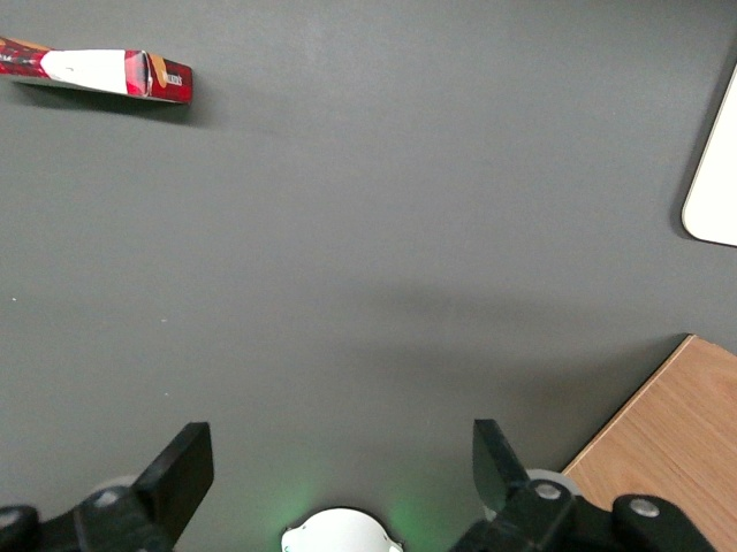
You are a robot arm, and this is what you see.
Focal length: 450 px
> how far do the fingers have to go forward to get to the red cookie box near 99,70
Give it in mm. Number only.
294
> Which horizontal and vertical shift centers the end effector on the red cookie box near 99,70, in mm? Number only. Count right and down as positive.
-242, -206
